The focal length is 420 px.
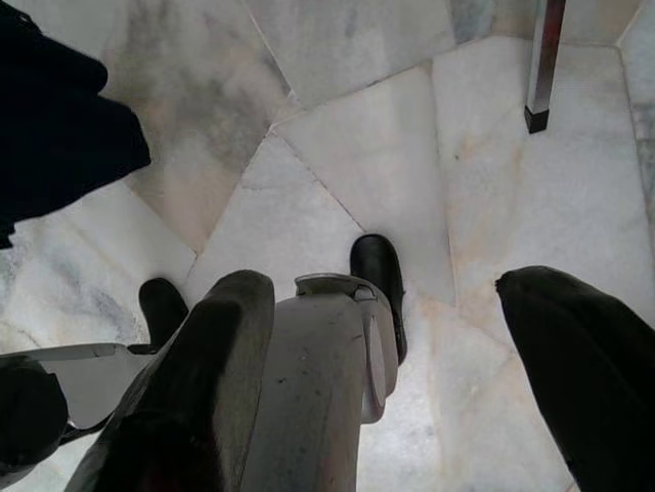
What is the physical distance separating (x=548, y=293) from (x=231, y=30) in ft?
2.199

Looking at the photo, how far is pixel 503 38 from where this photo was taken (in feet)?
1.836

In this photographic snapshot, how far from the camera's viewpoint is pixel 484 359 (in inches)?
23.66

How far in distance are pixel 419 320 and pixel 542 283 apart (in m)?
0.547

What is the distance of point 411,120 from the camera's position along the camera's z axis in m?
0.591

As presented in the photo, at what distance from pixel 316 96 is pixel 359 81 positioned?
6.7 centimetres

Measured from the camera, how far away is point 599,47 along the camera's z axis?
542 millimetres

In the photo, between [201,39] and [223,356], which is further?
[201,39]

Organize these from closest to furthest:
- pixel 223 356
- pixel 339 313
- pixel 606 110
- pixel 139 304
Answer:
1. pixel 223 356
2. pixel 339 313
3. pixel 606 110
4. pixel 139 304

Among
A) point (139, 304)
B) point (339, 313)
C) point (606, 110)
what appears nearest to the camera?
point (339, 313)

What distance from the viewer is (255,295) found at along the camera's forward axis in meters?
0.085

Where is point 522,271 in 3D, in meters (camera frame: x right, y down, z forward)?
(0.045, 0.006, 0.095)

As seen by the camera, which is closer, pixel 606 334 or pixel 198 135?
pixel 606 334

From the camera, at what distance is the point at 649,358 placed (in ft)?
0.204

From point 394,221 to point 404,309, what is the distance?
0.429 feet

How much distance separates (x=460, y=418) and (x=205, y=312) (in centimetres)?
63.5

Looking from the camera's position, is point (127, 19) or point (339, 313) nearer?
point (339, 313)

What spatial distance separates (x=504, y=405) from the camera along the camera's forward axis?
60.2cm

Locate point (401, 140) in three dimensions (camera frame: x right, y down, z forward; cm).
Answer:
(10.5, -14.7, 59.6)

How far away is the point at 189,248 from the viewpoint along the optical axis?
673 mm

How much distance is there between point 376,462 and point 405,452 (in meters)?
0.051

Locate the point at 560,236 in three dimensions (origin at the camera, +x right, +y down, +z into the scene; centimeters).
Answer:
(32.1, -1.0, 57.1)

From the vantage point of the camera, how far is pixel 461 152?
58.3 centimetres
